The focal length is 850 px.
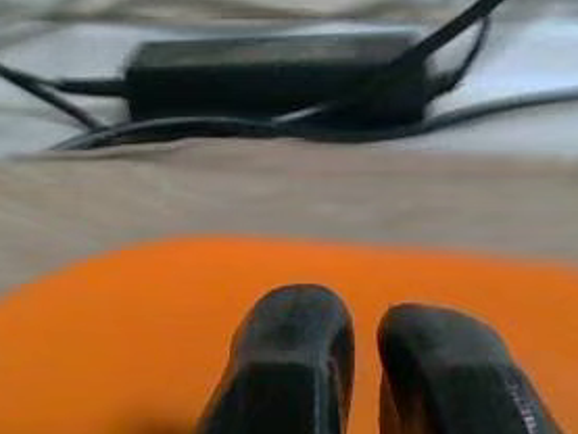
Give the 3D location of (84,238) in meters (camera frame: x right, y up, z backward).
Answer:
(-0.065, -0.007, -0.269)

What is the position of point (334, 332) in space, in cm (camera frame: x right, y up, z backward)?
(0.5, -1.3, -9.2)

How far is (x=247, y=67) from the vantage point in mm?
384

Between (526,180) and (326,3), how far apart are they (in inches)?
6.03

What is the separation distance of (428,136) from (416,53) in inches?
1.46

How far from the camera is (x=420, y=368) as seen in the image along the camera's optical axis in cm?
7.9

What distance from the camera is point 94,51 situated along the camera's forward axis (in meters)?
0.44

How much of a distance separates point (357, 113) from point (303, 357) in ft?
1.01

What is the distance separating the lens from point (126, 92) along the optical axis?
39.1cm

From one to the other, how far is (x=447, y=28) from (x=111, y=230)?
0.18 meters

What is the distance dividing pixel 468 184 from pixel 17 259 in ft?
0.53

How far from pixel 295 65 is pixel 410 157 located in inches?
3.00

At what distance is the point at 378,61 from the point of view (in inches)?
14.95

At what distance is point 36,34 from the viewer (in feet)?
1.48

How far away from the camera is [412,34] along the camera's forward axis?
405 mm

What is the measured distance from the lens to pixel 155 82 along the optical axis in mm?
386

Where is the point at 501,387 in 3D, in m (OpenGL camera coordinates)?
(0.019, -0.015, -0.074)

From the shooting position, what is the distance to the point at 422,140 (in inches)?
14.69
